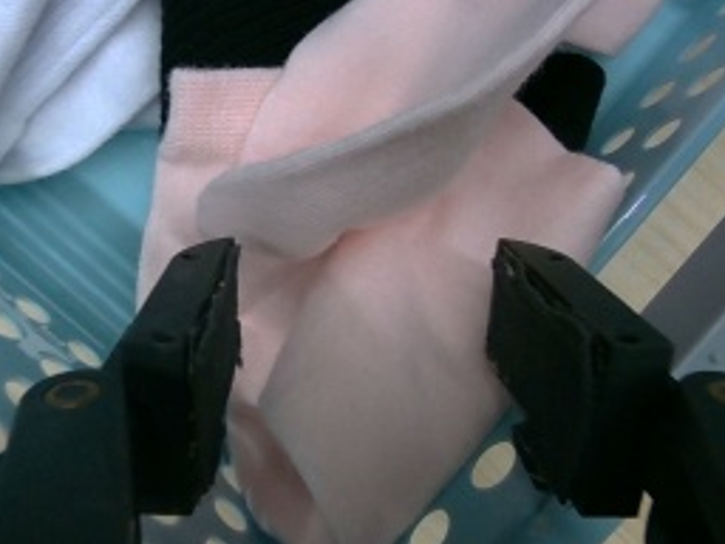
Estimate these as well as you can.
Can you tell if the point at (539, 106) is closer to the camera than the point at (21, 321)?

No

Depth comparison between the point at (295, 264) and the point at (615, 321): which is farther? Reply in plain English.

Comparing the point at (295, 264) with the point at (615, 321), the object at greater depth is the point at (295, 264).

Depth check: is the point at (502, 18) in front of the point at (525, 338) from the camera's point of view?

No

